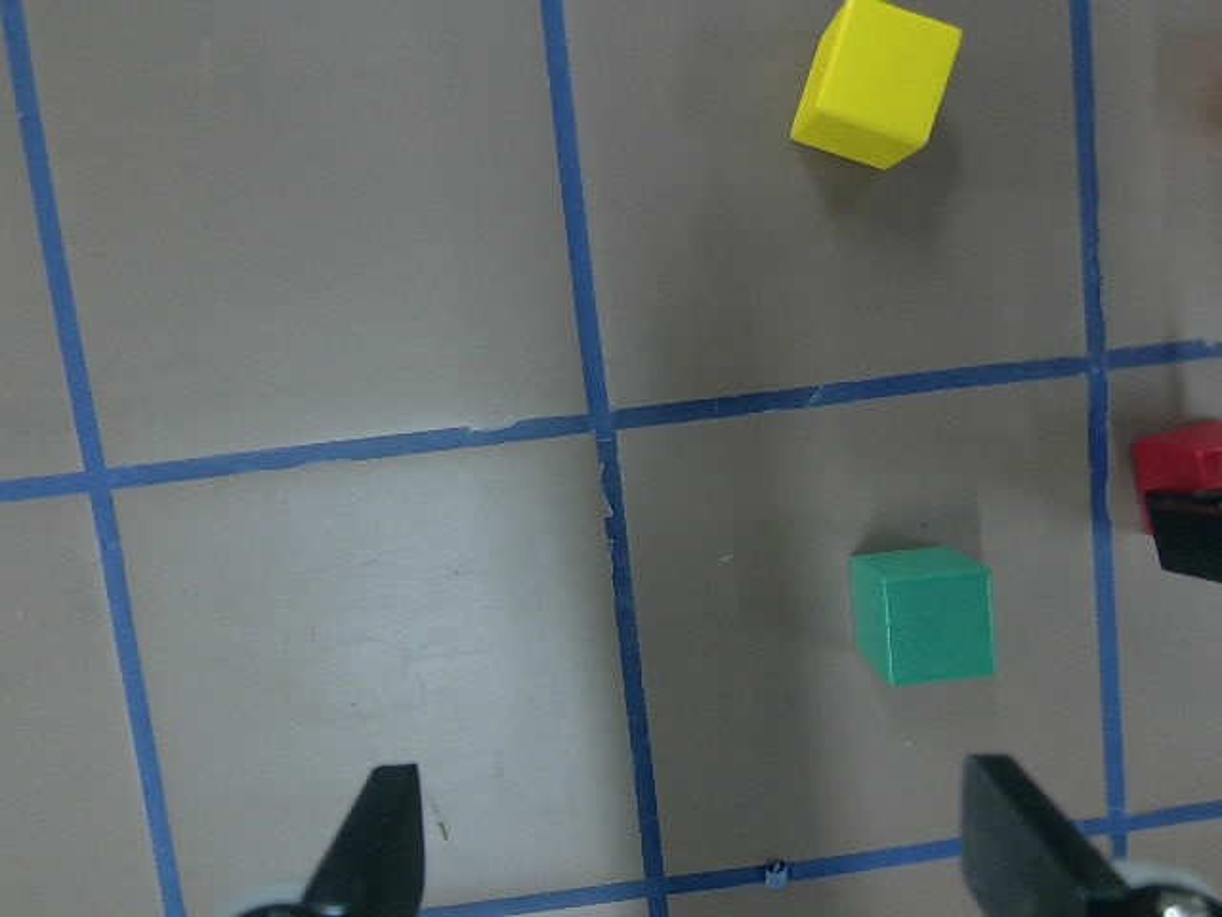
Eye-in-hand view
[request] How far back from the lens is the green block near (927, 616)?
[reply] 39.4 cm
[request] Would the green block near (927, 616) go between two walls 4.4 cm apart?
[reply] no
